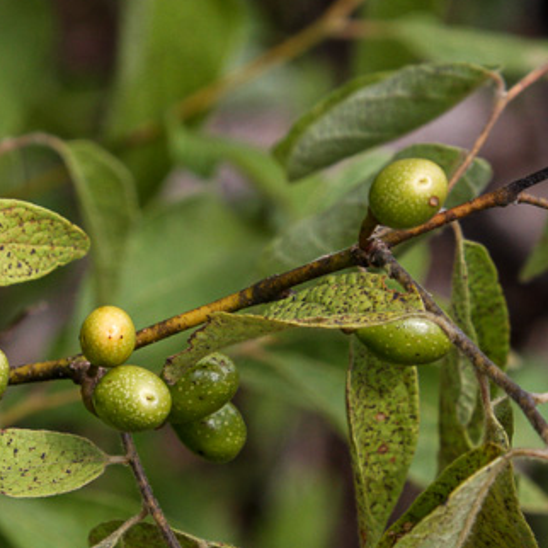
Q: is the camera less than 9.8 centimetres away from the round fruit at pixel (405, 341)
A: No
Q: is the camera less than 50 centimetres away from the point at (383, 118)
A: Yes
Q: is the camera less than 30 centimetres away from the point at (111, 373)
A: Yes
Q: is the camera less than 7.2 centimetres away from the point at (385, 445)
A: No
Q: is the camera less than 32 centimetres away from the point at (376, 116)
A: Yes
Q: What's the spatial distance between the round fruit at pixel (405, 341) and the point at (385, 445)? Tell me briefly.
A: approx 1.3 centimetres
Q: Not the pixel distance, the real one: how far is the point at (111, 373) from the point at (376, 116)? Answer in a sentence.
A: I'd say 6.9 centimetres.
